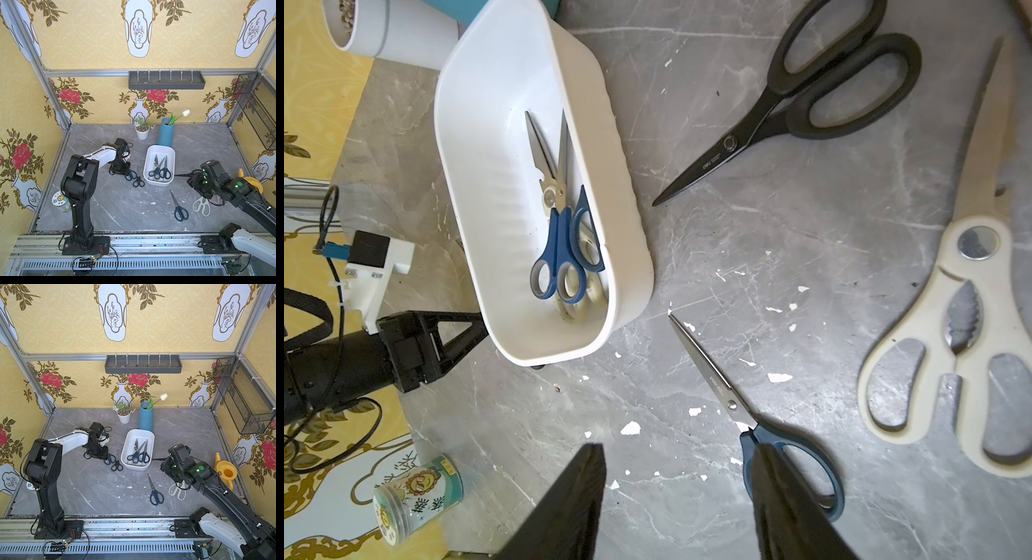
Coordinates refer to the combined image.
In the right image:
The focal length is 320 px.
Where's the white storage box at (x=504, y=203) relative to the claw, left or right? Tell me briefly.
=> From what I can see, left.
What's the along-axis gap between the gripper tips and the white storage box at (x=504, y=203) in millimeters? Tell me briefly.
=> About 248 mm, forward only.
